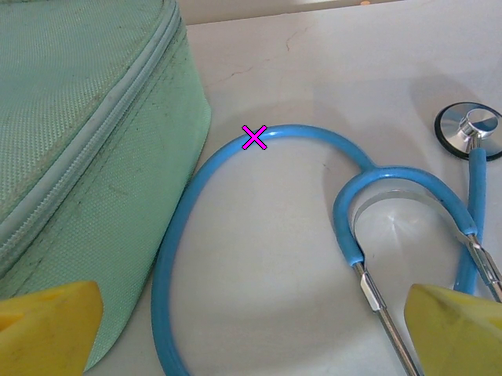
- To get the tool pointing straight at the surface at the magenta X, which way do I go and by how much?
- 0.1 cm to the right, 0.3 cm up
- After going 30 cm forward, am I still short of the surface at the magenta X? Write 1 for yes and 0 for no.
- 0
